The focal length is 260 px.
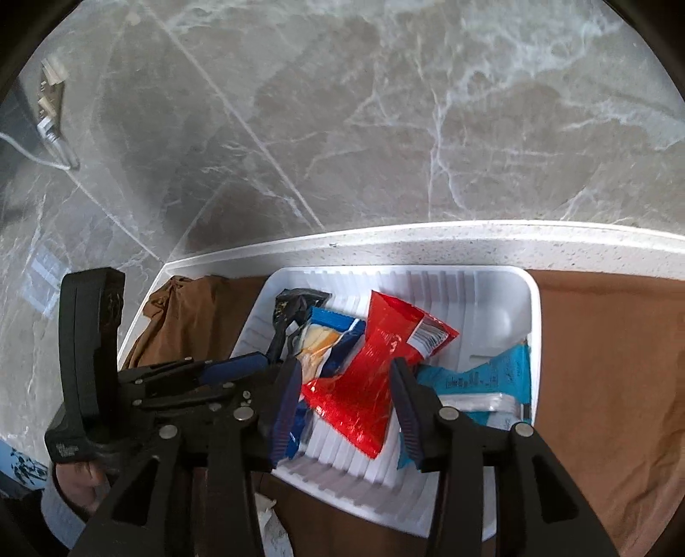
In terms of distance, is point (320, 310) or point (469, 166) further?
point (320, 310)

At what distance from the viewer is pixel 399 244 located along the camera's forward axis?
20.0 cm

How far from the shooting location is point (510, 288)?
0.164 meters

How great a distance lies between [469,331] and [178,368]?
212mm

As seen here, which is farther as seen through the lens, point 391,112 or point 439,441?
point 391,112

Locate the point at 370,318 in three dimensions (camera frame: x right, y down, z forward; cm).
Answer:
(2.0, 1.6, 18.8)

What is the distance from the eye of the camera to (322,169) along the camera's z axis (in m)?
0.174

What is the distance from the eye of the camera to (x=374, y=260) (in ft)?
0.740

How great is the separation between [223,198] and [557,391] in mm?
331

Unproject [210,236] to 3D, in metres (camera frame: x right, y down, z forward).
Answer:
(-0.173, -0.078, 0.311)

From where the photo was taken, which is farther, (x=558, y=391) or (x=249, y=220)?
(x=249, y=220)

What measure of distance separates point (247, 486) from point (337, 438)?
0.153 meters

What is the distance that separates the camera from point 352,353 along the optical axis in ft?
0.649

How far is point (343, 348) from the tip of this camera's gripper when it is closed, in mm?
75

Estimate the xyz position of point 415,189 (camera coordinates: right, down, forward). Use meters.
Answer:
(0.050, -0.073, 0.164)

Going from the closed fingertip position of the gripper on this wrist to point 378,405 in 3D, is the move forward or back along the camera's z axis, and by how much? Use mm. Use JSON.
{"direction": "forward", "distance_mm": 32}

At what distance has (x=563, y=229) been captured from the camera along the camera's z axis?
0.129m

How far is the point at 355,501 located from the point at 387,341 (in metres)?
0.111

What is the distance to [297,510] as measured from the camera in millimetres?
162

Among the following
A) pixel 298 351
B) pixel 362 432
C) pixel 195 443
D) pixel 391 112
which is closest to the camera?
pixel 195 443

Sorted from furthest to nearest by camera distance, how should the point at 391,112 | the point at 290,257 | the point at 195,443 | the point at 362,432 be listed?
the point at 290,257, the point at 362,432, the point at 391,112, the point at 195,443

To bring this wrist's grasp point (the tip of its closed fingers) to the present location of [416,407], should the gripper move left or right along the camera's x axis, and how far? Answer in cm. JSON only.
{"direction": "right", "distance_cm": 2.4}

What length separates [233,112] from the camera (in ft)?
0.468

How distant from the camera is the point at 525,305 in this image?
15.1 centimetres

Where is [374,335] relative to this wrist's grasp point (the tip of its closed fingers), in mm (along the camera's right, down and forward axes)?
(21, -10, 50)

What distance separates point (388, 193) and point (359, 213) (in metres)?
0.033

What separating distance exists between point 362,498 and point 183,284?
0.464 metres
